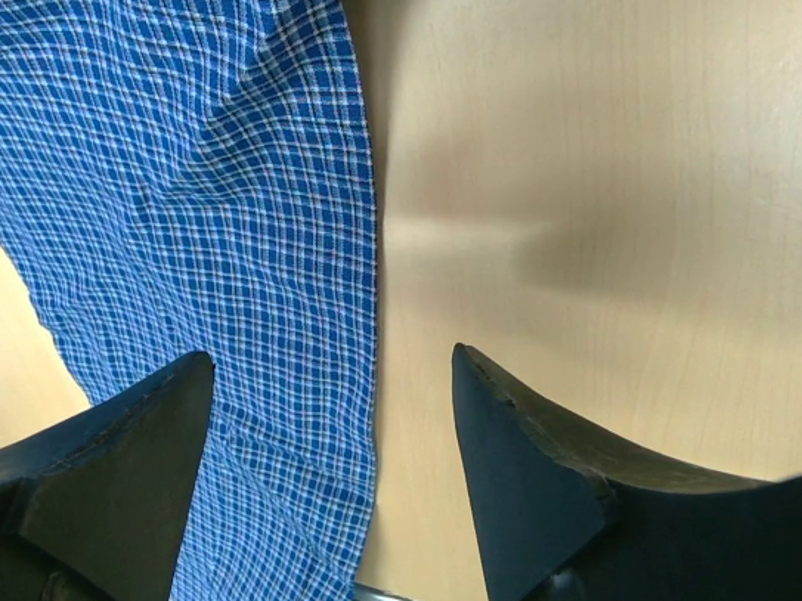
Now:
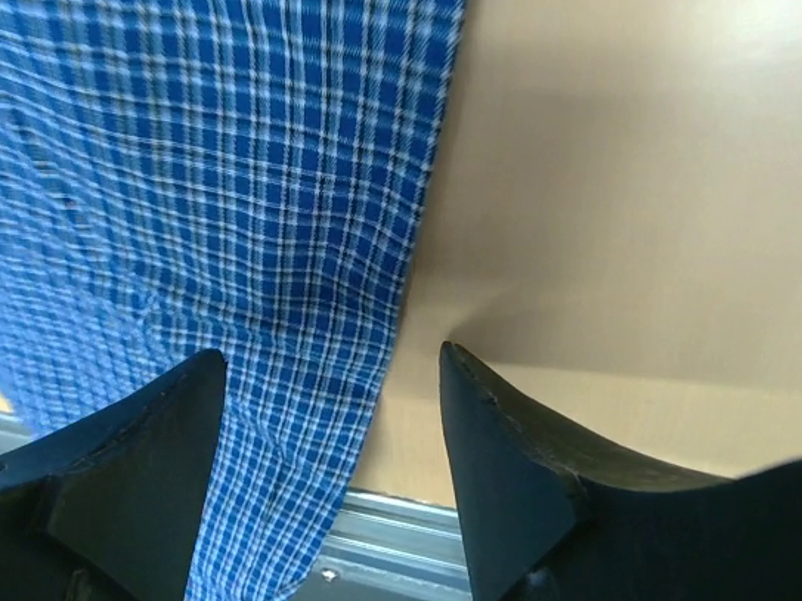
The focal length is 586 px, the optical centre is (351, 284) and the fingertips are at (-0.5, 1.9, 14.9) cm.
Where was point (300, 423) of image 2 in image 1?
[321, 520]
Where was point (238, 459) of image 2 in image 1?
[283, 552]
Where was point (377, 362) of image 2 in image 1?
[367, 477]
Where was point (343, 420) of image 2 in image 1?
[350, 520]
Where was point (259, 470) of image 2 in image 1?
[296, 561]
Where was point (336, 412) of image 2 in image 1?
[344, 514]
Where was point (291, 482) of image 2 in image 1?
[318, 573]
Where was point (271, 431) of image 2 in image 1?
[303, 527]
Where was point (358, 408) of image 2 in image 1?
[360, 512]
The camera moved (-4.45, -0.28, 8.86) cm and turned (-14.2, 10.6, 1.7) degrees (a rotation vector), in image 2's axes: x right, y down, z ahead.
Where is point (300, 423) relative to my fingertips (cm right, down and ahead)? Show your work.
Same point in image 1: (321, 520)
Lens distortion: small
Without the rotation = (321, 520) rotated by (14.2, -10.6, -1.7) degrees = (220, 369)
Parallax in x = 220 - 300 = -80 px
Pixels from centre = 220 - 351 = -131 px
Depth = (focal length * move right - pixels from centre * move ahead) / parallax = (586 * (-4.45) - (-131) * 8.86) / (-80) = (-2607.7 - (-1160.66)) / (-80) = -1447.04 / (-80) = 18.1 cm
Right of the camera = (x - centre x) * depth / focal length = (300 - 351) * 18.1 / 586 = -1.6 cm
Down from the camera = (y - centre y) * depth / focal length = (423 - 284) * 18.1 / 586 = 4.3 cm
Offset = (right, down, depth) - fingertips = (-1.6, 4.3, 18.1) - (-0.5, 1.9, 14.9) = (-1.1, 2.4, 3.2) cm
Between the fingers? no
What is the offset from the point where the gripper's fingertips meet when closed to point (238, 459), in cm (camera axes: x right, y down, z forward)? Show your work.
Same point in image 1: (283, 552)
Lens distortion: small
Without the rotation = (283, 552) rotated by (14.2, -10.6, -1.7) degrees = (185, 401)
Parallax in y = 401 - 459 = -58 px
Pixels from centre = 401 - 284 = 117 px
Depth = (focal length * move down - pixels from centre * move ahead) / parallax = (586 * (-0.28) - 117 * 8.86) / (-58) = (-164.08 - 1036.62) / (-58) = -1200.7 / (-58) = 20.7 cm
Right of the camera = (x - centre x) * depth / focal length = (238 - 351) * 20.7 / 586 = -4.0 cm
Down from the camera = (y - centre y) * depth / focal length = (459 - 284) * 20.7 / 586 = 6.2 cm
Offset = (right, down, depth) - fingertips = (-4.0, 6.2, 20.7) - (-0.5, 1.9, 14.9) = (-3.5, 4.3, 5.8) cm
Between the fingers? no
